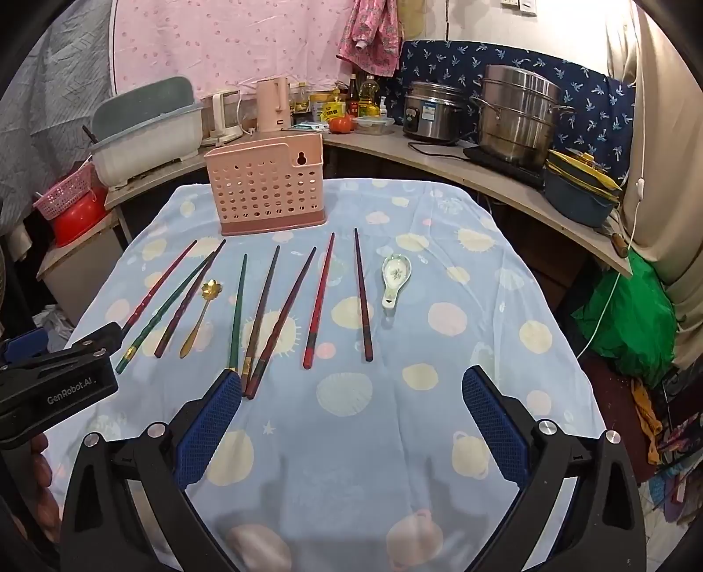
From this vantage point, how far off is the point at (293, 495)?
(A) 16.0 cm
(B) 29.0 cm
(A)
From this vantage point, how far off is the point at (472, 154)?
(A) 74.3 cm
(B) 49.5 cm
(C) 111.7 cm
(A)
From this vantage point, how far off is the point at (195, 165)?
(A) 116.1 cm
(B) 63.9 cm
(B)
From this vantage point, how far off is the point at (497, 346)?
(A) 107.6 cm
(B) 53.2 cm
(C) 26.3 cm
(C)
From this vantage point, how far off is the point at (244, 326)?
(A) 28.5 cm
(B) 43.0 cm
(A)
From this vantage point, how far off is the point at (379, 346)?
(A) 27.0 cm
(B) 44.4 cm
(A)
